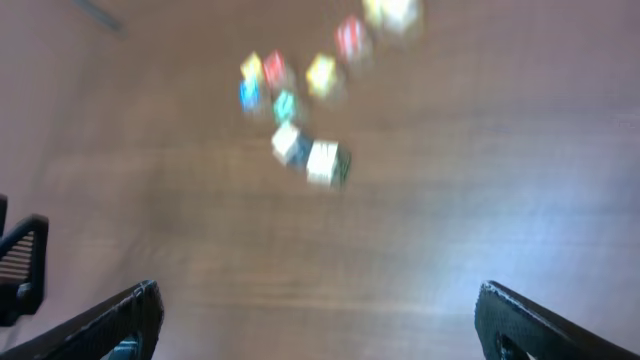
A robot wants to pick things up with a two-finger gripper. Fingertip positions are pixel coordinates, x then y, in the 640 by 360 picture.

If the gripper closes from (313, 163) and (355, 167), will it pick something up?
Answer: Yes

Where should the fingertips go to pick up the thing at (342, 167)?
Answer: [[304, 166], [361, 177]]

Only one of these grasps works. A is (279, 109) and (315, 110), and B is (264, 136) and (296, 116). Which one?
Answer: A

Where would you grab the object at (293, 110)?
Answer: [[282, 129], [309, 97]]

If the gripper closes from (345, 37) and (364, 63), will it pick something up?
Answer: Yes

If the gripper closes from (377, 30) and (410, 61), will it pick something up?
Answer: No

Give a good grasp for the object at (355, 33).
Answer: [[339, 61], [378, 31]]

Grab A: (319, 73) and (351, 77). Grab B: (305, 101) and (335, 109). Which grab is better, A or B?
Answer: A

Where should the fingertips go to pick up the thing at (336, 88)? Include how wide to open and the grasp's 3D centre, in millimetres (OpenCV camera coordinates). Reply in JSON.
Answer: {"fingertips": [[306, 83], [354, 88]], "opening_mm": 72, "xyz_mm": [14, -110, 384]}

